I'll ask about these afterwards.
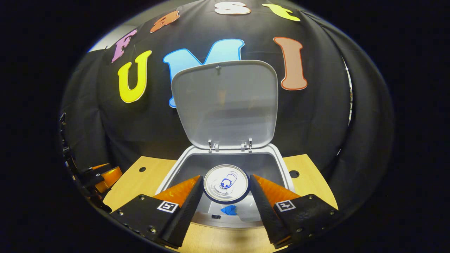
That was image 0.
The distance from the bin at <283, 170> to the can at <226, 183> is 0.10 m.
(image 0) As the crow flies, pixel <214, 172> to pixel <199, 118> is 0.13 m.
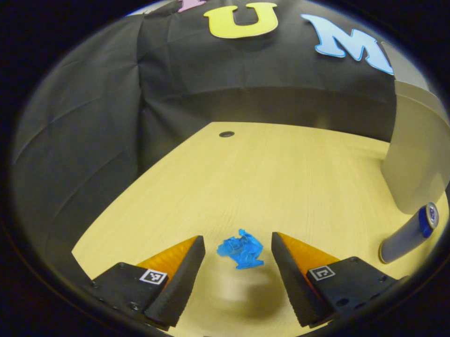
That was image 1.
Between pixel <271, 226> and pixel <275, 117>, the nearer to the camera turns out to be pixel <271, 226>.
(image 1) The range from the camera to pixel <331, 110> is 0.41 m.
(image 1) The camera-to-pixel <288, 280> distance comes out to 0.07 m.
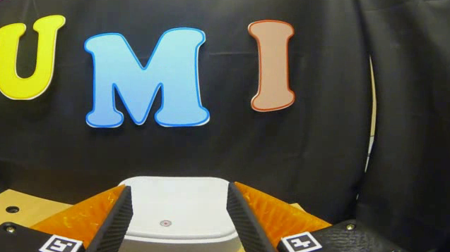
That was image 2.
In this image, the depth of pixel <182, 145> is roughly 0.63 m.
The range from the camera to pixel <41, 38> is 0.46 m.
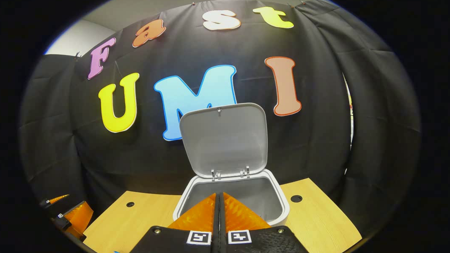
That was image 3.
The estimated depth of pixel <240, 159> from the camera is 0.31 m.
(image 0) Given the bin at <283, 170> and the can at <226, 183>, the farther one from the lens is the bin.
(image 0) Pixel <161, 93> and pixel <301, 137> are 0.73 m apart.
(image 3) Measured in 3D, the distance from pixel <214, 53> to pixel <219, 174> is 0.53 m.
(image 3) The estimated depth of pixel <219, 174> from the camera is 0.32 m.
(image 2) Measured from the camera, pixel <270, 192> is 0.74 m away.
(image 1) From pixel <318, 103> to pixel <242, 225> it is 0.53 m.
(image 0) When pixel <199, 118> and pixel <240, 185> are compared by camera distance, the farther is pixel <199, 118>.
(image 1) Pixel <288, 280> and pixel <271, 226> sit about 0.15 m from each other.
